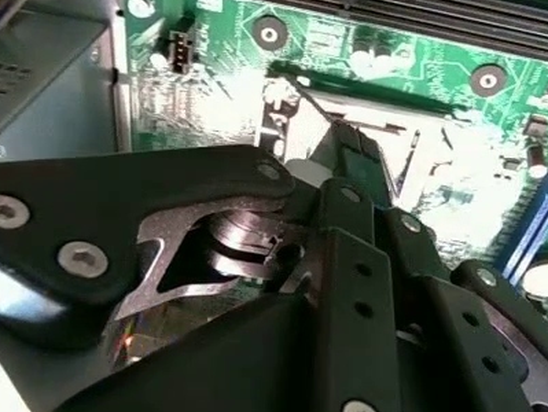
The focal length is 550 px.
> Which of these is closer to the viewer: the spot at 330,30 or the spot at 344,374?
The spot at 344,374.
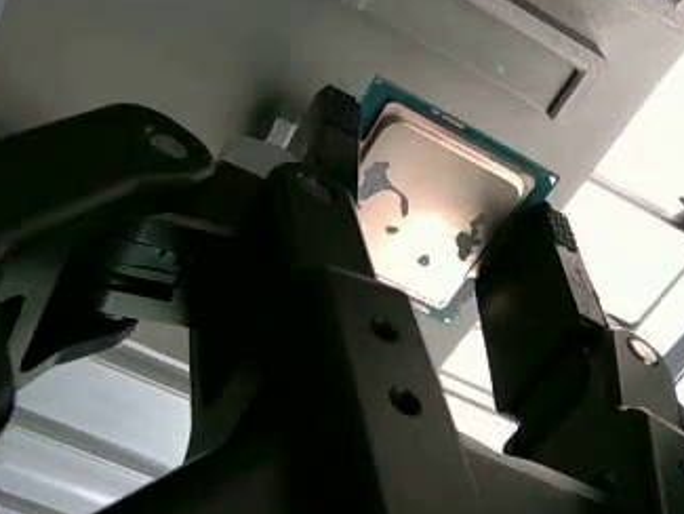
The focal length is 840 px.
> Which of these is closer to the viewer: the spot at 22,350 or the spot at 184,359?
The spot at 22,350.
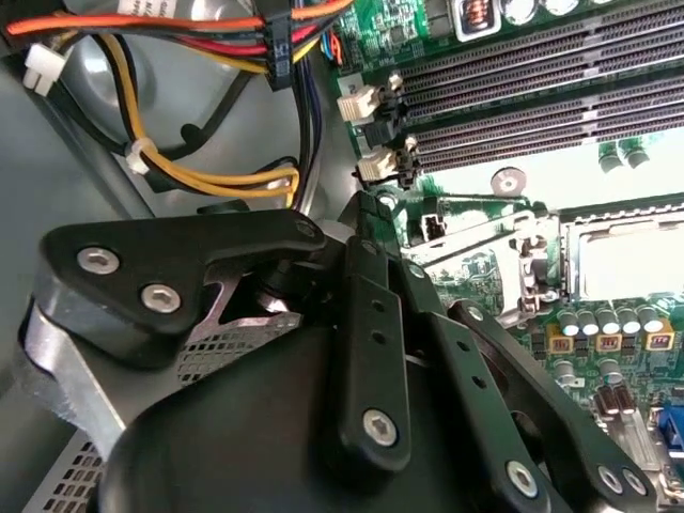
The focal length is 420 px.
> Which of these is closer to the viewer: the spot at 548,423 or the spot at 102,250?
The spot at 102,250.
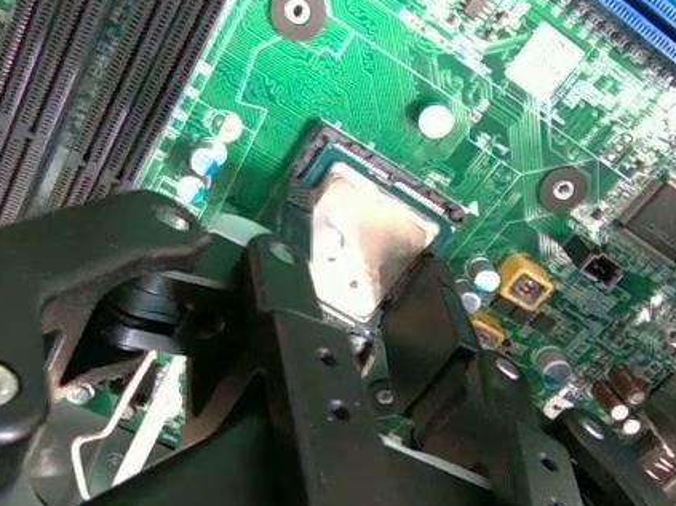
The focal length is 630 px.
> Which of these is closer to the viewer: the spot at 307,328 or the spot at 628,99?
The spot at 307,328.
